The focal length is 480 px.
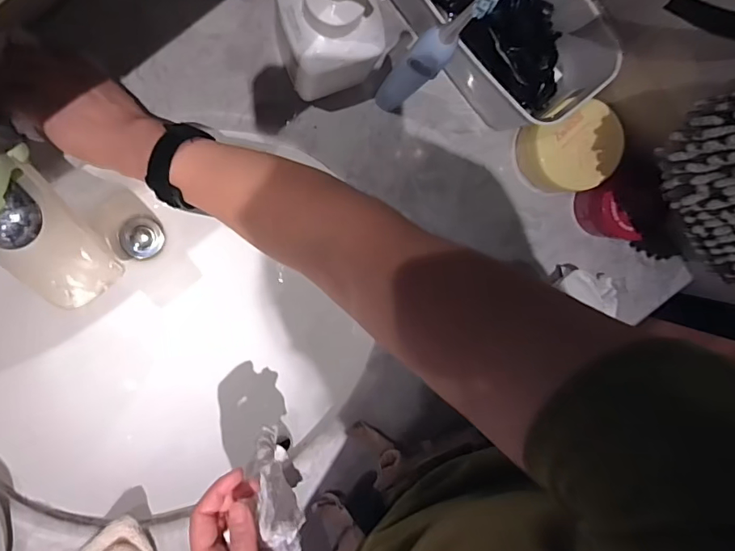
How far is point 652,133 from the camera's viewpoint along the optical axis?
0.436 m

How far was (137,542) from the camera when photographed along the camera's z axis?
46.7 centimetres

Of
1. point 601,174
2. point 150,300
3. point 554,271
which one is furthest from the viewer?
point 150,300

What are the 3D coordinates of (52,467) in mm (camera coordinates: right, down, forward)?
(-369, 223, 530)

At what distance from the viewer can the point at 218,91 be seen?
1.433 feet

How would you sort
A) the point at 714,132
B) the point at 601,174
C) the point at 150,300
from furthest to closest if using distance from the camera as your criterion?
the point at 150,300, the point at 601,174, the point at 714,132

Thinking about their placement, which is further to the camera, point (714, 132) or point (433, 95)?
point (433, 95)

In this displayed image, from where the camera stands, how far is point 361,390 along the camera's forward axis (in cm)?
51.8

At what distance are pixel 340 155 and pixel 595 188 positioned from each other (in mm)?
248

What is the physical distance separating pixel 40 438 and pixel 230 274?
29.0 cm

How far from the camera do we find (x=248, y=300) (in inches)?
23.88

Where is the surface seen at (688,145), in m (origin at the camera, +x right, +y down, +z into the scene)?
(0.210, -0.088, 0.336)

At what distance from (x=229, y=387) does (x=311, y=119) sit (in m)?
0.350

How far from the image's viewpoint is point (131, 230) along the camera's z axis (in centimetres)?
58.2

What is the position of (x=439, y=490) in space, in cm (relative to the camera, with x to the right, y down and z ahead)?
(5.4, 16.8, 39.1)

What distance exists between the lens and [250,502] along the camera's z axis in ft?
1.198

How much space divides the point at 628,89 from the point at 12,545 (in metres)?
0.732

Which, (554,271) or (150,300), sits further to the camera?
(150,300)

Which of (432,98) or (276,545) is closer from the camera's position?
(276,545)

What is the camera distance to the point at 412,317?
0.248 m

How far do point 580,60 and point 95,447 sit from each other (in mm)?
671

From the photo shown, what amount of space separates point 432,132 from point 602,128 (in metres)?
0.152

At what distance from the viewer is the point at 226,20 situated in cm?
42.7
